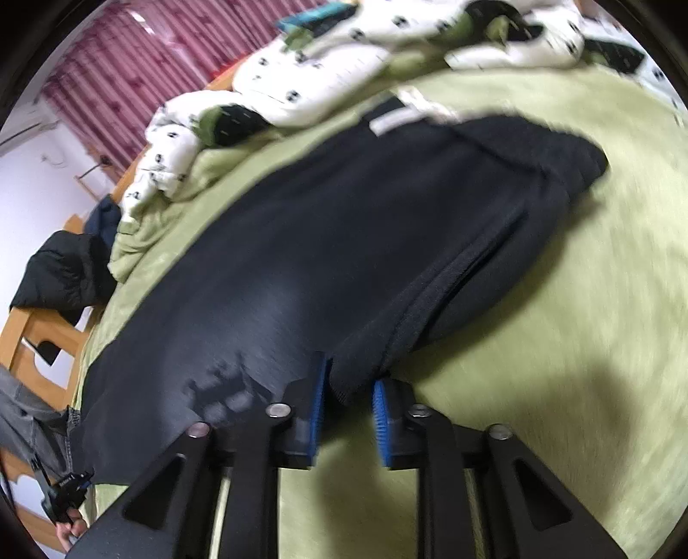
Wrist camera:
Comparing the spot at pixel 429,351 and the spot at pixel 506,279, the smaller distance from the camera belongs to the spot at pixel 506,279.
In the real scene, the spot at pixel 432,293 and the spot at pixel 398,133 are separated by 0.145 m, point to point.
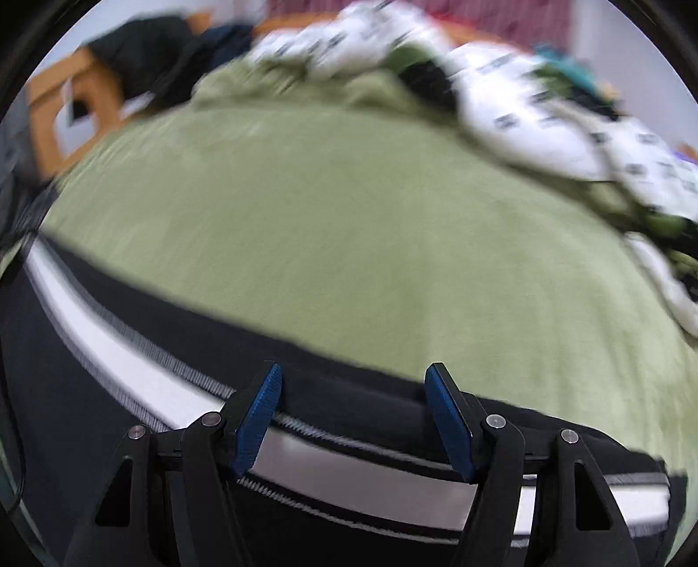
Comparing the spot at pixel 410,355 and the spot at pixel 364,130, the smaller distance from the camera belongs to the spot at pixel 410,355.
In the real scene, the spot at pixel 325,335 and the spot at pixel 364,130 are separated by 0.354 m, point to point.
